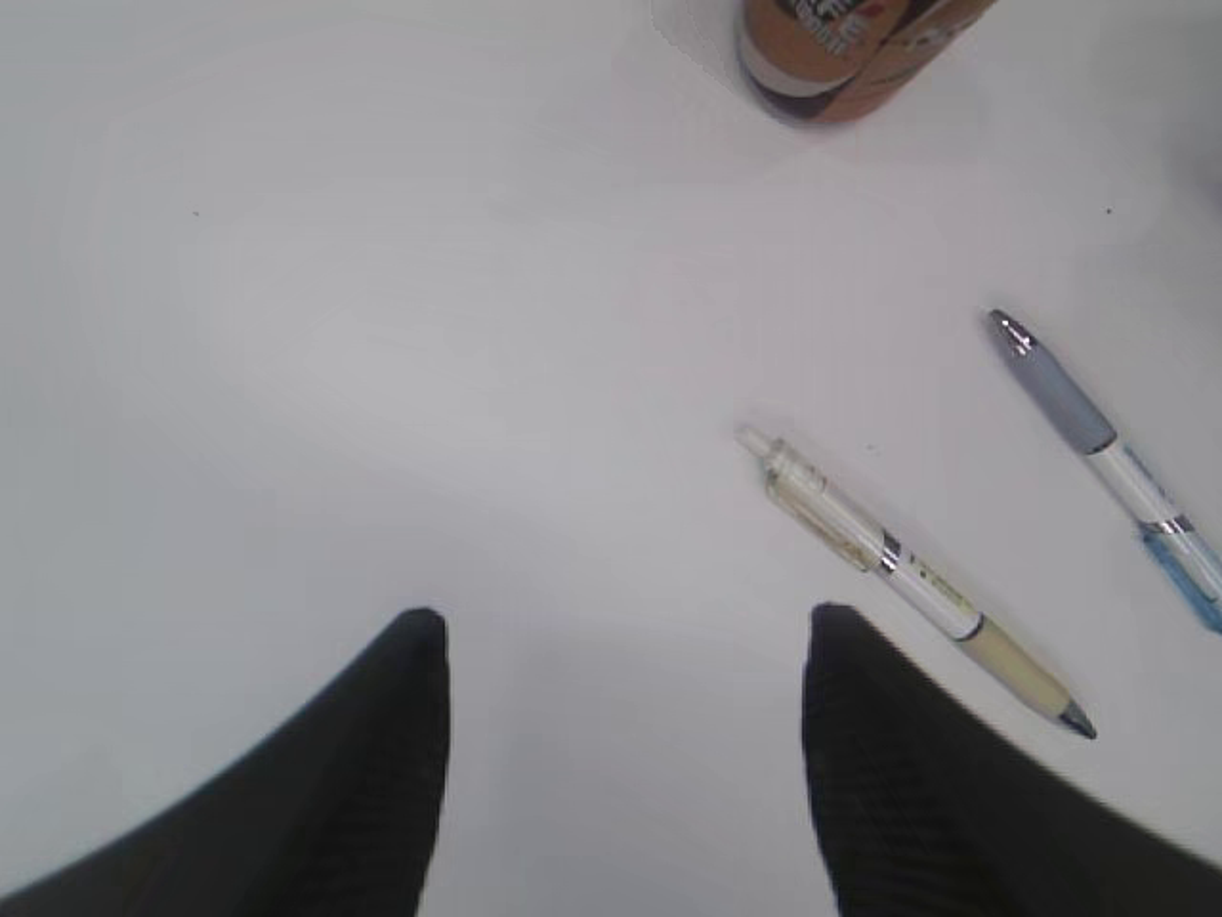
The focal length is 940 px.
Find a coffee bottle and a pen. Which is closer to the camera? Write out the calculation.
Coffee bottle: pixel (825, 58), depth ≈ 25.7 cm
Pen: pixel (795, 482), depth ≈ 28.4 cm
Compare the depths: 25.7 < 28.4
Closer to the camera: coffee bottle
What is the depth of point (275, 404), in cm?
27.0
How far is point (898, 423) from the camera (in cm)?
30.1
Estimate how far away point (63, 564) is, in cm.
25.8
